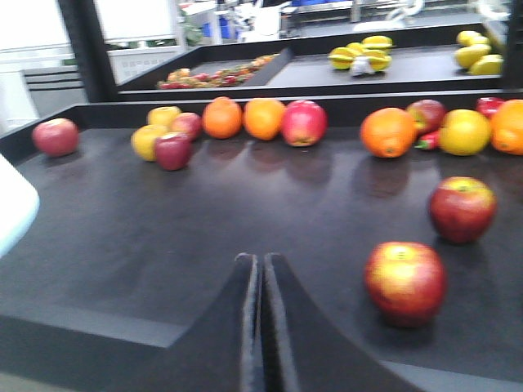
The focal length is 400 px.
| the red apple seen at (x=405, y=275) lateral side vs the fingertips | Right |
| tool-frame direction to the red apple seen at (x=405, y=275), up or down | Down |
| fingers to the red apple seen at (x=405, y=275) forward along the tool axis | 0.220 m |
